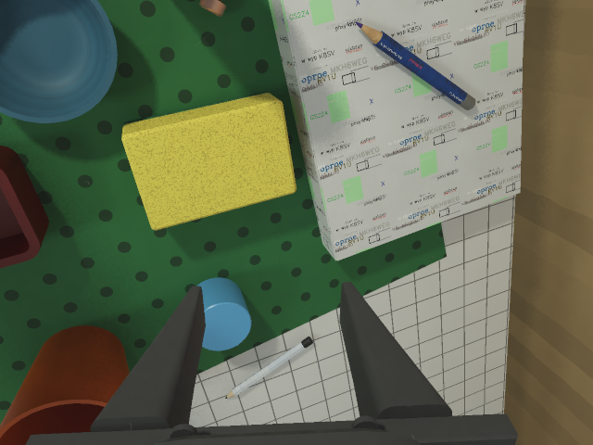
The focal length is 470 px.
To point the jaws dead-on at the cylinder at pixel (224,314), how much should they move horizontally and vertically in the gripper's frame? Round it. 4 cm left; 13 cm down
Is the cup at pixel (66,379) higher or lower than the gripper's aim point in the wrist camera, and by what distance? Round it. 13 cm down
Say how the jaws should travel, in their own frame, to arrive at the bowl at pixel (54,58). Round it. 13 cm left; 5 cm up; 18 cm forward
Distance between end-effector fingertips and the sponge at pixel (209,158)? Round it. 17 cm
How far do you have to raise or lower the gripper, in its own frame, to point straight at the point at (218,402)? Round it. 26 cm down
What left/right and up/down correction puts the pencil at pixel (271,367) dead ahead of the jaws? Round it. 0 cm left; 22 cm down
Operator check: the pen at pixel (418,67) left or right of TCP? right
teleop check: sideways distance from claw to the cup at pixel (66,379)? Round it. 13 cm left
